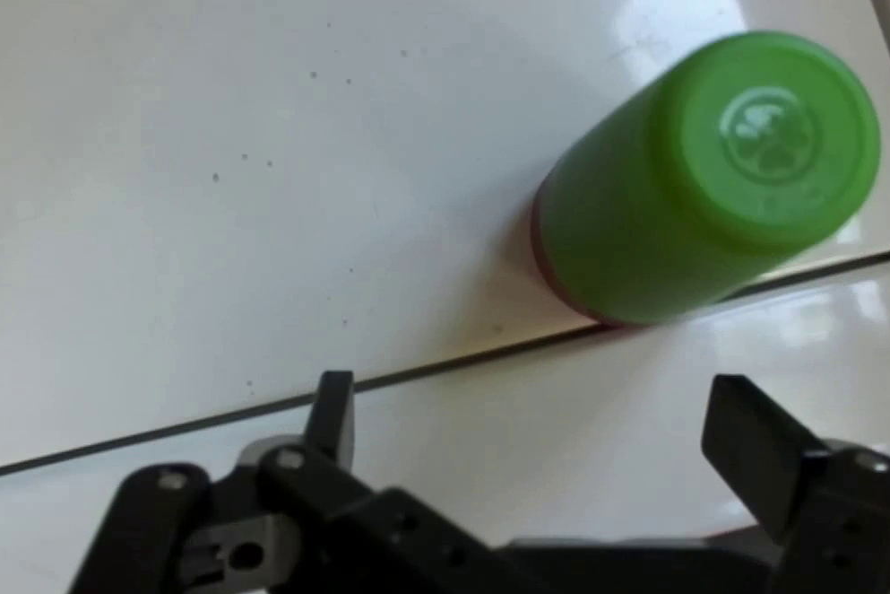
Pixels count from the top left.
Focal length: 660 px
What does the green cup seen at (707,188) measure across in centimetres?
5.6
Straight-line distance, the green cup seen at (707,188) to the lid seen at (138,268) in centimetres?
20.2
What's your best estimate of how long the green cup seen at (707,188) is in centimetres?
11.3
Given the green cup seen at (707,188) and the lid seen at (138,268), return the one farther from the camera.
lid
